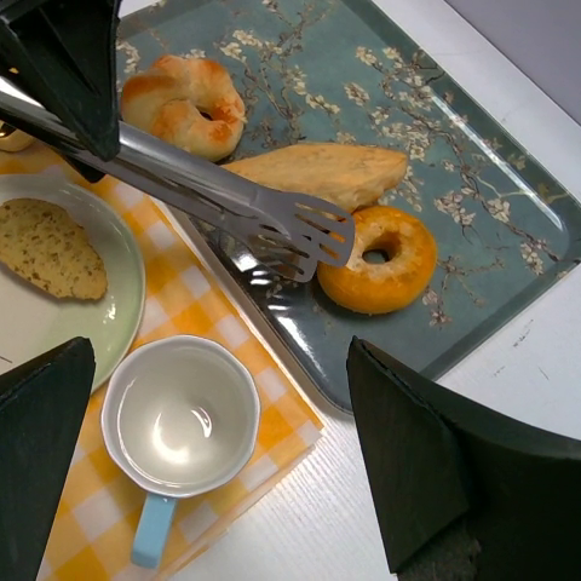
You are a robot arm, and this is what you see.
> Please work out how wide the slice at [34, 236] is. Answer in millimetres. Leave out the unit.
57
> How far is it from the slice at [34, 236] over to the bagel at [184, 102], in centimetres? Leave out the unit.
16.8
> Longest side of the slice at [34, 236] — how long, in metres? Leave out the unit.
0.102
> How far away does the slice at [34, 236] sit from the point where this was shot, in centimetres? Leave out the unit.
35.6
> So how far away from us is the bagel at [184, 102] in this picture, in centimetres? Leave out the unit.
40.2
